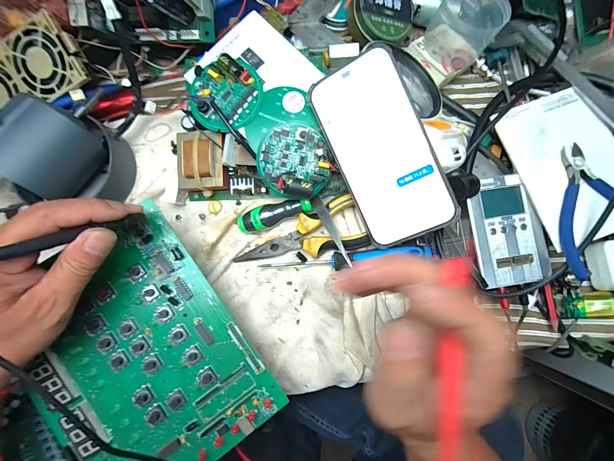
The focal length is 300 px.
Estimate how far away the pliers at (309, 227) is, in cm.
30.0
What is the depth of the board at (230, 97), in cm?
28.1
